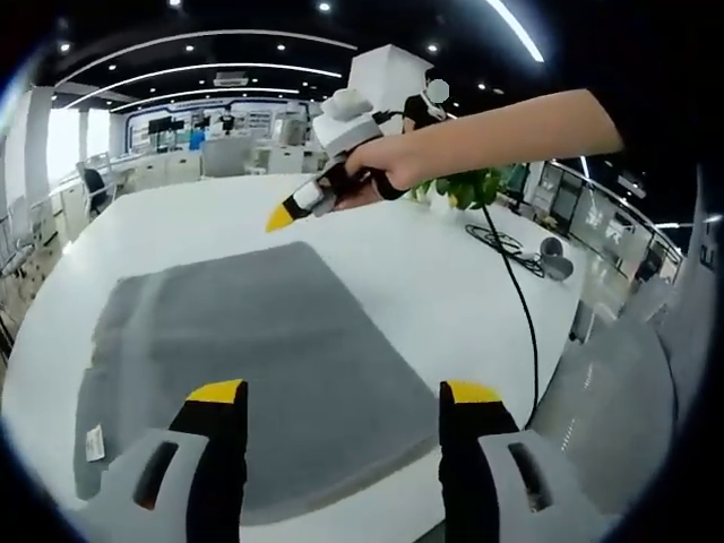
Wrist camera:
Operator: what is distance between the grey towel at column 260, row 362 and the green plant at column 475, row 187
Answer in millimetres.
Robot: 752 mm.
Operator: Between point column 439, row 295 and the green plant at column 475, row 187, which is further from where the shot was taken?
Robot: The green plant at column 475, row 187.
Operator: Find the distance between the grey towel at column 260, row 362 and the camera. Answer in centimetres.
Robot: 21.7 cm.
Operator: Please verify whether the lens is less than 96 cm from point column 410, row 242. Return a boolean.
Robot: True
